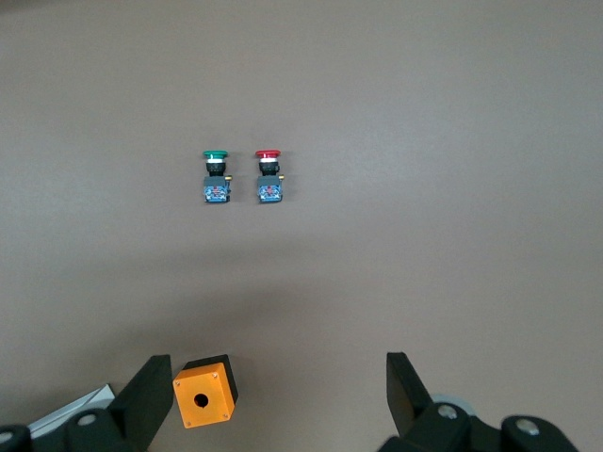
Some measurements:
[INFO] the point at <218, 414> depth estimate: 543 millimetres.
[INFO] the point at <211, 389> distance to camera: 541 millimetres.
[INFO] range the point at <138, 273> to the point at <211, 389>: 219 millimetres.
[INFO] the point at <549, 339>–the point at <218, 414> distance: 533 millimetres.
[INFO] range the point at <465, 164> to the point at <129, 379>: 650 millimetres.
